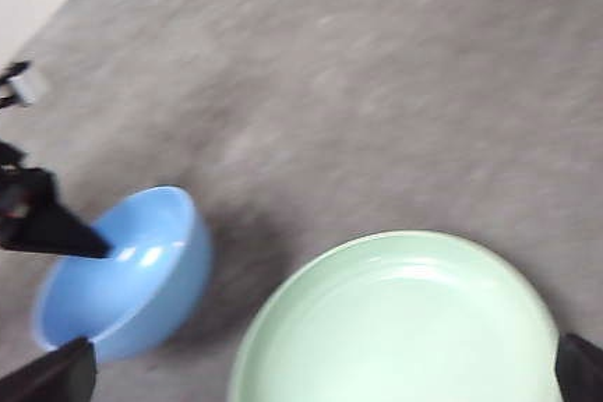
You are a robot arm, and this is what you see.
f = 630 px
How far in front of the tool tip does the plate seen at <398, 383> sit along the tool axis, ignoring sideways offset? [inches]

Approximately 8.6 in.

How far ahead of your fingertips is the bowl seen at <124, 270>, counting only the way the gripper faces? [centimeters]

It's 33.2 cm.

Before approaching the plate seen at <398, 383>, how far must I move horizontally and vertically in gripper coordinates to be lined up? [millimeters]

It's 45 mm right and 173 mm down.

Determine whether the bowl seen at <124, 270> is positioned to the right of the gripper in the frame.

No.

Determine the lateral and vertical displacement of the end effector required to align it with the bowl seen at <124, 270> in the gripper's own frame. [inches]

The gripper should go 6.1 in left and 6.0 in down.

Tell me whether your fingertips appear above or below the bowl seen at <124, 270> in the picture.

The fingertips appear below the bowl seen at <124, 270> in the picture.

